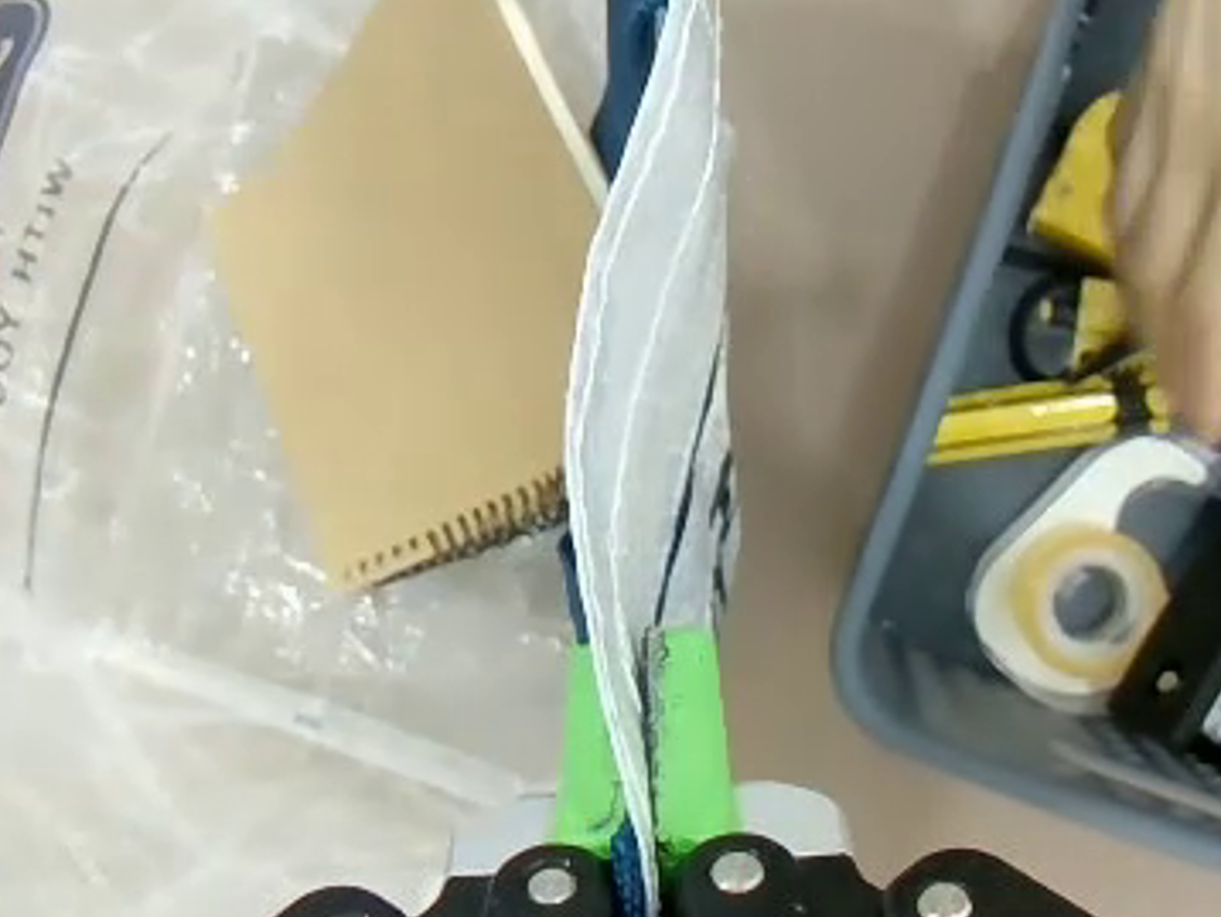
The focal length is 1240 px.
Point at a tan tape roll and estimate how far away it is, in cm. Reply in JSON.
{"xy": [1093, 656], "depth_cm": 37.8}
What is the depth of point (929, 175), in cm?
40.3
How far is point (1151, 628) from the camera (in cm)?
37.5
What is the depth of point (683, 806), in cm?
11.2
